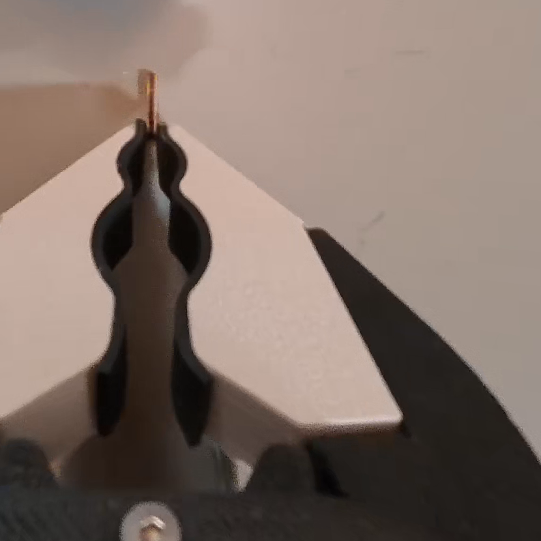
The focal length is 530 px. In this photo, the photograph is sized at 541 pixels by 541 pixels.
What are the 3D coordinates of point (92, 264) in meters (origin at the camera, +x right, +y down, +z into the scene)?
(-0.029, -0.001, 0.083)

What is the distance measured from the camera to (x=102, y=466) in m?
0.140

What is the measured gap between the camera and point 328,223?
0.500ft

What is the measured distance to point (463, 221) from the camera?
0.156m

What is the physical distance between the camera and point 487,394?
0.258 ft

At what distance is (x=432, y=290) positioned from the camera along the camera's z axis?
15.4 centimetres

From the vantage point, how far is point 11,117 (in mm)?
143

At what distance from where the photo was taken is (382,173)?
0.155 m

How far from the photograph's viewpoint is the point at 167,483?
142 millimetres

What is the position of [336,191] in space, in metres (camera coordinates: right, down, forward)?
(0.017, -0.023, 0.153)

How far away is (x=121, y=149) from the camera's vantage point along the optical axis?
11.0 cm
